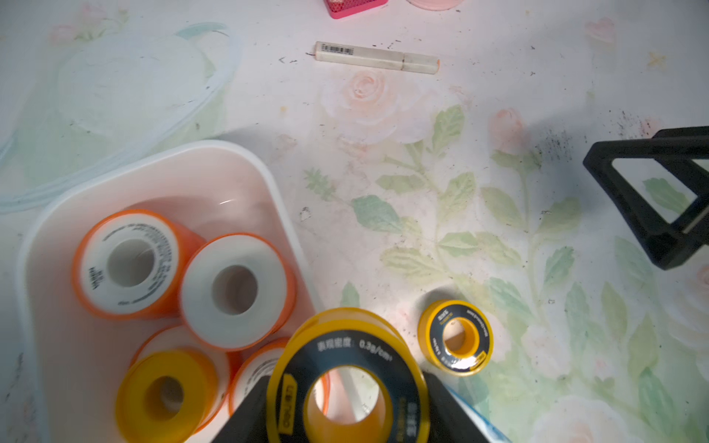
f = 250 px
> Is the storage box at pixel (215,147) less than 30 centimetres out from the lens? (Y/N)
Y.
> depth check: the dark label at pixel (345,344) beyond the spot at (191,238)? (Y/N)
N.
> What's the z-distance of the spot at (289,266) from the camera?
Its depth is about 17.0 centimetres.
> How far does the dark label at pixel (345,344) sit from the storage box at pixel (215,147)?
It comes to 15.6 centimetres.
